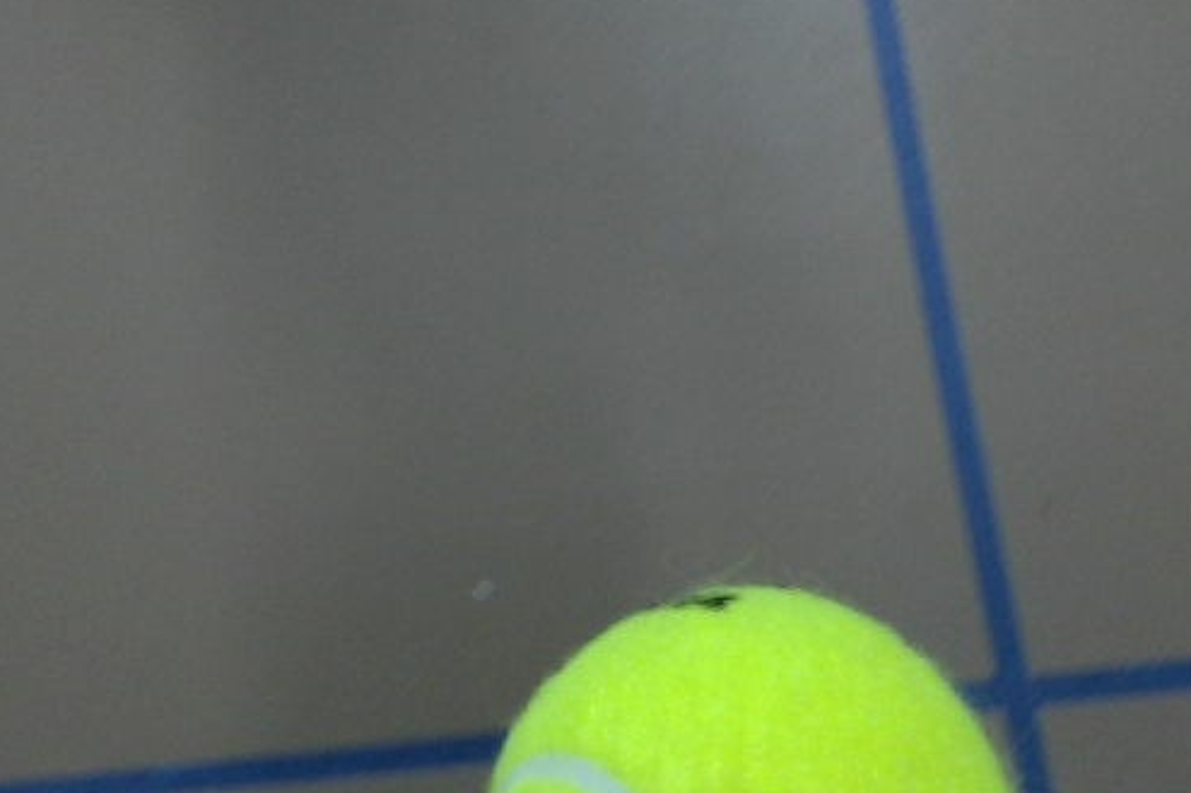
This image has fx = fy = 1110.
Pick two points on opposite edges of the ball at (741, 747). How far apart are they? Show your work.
Physical size ≈ 5.4 cm
Edge pixels: (505, 747), (989, 747)
Apparent size = 989 − 505 = 484 px
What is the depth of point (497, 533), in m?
0.383
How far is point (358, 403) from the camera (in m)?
0.394
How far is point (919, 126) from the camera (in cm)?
37.3
